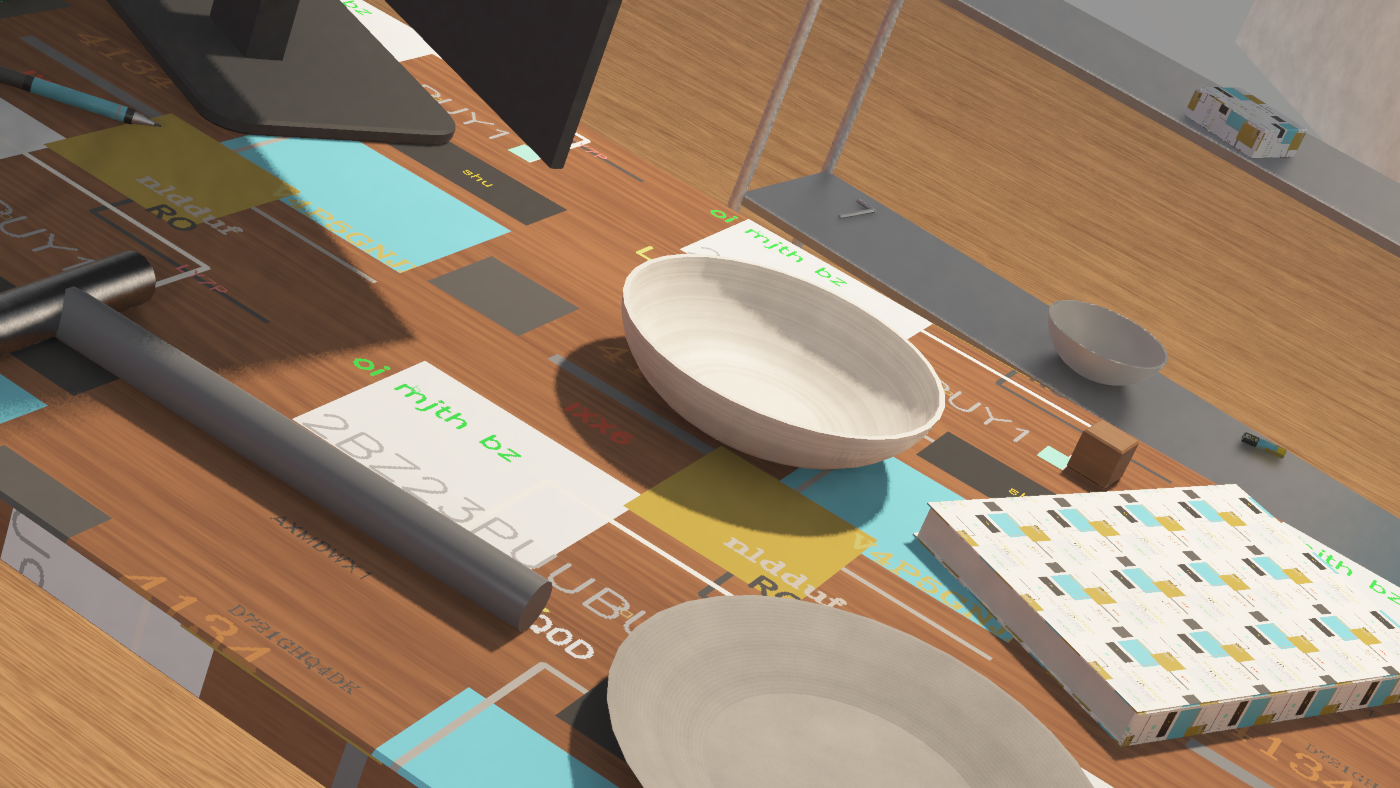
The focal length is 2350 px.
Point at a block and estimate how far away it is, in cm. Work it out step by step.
Position in the image: (1102, 454)
Edges: (1088, 478), (1117, 429)
Size in pixels = sqrt((1117 - 1088)^2 + (478 - 429)^2) = 57 px
Real size ≈ 3.2 cm
Distance = focal length * real size / size in pixels = 2350 * 3.2 / 57 = 131.9 cm
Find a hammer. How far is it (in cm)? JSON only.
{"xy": [259, 429], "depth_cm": 103.1}
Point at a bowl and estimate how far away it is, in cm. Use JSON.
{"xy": [777, 362], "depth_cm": 130.1}
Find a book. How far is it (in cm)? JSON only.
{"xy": [1170, 607], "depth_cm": 118.6}
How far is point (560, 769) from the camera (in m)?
0.932
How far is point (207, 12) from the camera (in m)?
1.446
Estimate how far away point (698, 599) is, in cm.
103.6
